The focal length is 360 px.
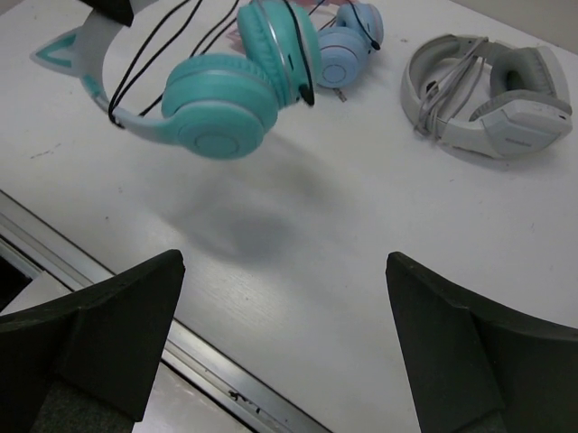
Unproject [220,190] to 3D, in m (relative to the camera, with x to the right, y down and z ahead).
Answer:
(-0.098, -0.030, 0.456)

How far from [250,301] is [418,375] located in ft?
1.015

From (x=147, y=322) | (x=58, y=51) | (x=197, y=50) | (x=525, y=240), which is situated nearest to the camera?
(x=147, y=322)

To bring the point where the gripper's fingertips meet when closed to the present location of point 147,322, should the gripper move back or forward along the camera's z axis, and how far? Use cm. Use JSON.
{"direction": "back", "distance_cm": 3.5}

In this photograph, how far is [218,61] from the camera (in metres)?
0.241

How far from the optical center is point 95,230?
42.8 centimetres

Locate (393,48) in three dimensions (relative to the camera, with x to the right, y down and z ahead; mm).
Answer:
(157, -271, 576)

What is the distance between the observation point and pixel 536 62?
45.1 centimetres

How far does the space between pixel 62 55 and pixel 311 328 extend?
347mm

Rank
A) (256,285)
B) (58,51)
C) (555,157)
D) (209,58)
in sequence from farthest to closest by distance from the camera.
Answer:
1. (555,157)
2. (256,285)
3. (58,51)
4. (209,58)

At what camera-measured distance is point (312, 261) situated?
423mm

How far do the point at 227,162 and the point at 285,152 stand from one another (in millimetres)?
80

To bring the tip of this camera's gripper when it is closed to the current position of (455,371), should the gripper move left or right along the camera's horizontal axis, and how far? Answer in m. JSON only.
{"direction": "right", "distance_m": 0.044}

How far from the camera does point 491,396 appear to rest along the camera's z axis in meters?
0.069

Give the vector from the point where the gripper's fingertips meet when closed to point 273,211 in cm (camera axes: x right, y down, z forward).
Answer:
(-2.4, -2.2, 29.8)

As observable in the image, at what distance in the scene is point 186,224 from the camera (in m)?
0.436

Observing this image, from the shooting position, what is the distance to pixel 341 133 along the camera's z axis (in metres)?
0.501

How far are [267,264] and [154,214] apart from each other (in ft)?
0.510

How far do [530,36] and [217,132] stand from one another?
62.9 centimetres

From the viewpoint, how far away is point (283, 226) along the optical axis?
440mm

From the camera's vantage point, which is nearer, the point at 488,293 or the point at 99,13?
the point at 99,13

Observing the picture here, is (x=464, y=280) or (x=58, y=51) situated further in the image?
(x=464, y=280)

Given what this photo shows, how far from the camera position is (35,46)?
1.786 feet

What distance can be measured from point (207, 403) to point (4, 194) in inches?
14.45

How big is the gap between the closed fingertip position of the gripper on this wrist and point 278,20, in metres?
0.192

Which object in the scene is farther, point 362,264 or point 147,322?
point 362,264

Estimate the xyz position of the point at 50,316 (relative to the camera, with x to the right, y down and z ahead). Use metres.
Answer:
(-0.055, 0.023, 0.078)
